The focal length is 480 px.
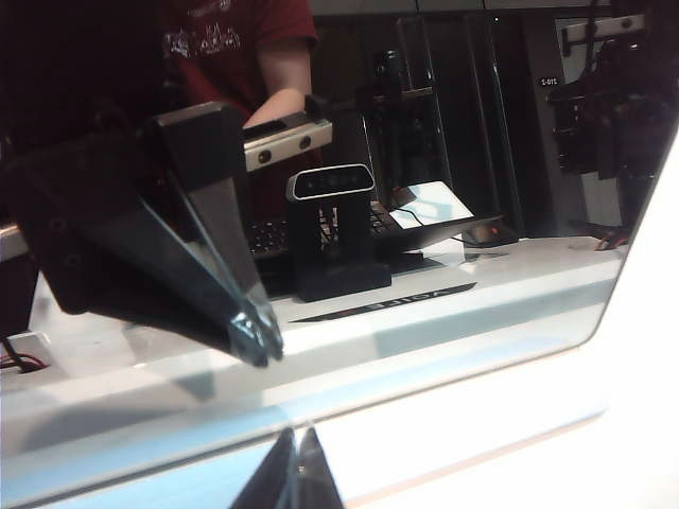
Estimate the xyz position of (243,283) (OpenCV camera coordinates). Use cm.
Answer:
(-2.9, 0.8, 13.1)

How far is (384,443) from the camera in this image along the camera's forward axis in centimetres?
12.8

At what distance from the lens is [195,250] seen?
12.8 centimetres

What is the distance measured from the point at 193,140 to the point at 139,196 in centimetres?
2.2

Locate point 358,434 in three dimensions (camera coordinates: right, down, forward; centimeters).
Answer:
(0.3, 4.7, 12.7)

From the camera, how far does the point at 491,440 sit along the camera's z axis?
135mm

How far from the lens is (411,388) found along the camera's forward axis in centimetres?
13.5

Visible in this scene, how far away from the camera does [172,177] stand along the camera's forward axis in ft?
0.429

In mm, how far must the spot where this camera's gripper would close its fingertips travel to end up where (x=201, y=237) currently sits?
63

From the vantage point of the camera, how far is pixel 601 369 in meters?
0.151

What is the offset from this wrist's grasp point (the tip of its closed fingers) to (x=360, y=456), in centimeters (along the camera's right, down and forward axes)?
(1.2, 1.4, 3.0)

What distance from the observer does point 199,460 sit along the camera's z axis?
0.119m

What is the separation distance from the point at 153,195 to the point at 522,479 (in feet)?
0.415

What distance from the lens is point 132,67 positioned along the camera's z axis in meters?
0.131

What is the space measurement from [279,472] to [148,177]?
0.286 feet

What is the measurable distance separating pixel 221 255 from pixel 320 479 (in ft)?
0.224

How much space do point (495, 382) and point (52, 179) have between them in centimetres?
13.2

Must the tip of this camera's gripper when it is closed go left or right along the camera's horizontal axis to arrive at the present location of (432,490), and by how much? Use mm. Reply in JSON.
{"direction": "right", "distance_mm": 31}

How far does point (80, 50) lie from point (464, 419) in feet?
0.468

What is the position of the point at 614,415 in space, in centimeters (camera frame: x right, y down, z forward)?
(8.0, 4.8, 14.6)

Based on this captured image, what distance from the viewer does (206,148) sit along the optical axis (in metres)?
0.136
